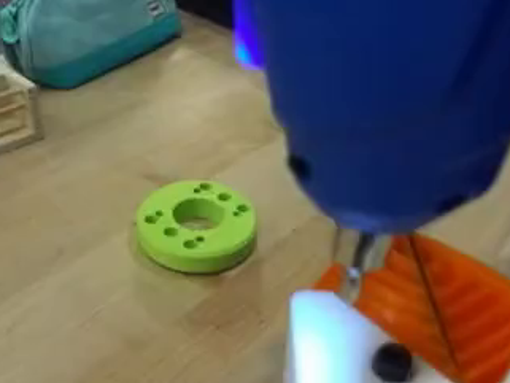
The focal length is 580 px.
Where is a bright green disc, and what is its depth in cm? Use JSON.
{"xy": [197, 215], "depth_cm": 44.2}
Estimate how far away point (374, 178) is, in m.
0.09
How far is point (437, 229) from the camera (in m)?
0.47
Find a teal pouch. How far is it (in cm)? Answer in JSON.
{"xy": [88, 16], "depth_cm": 59.0}
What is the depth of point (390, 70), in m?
0.07
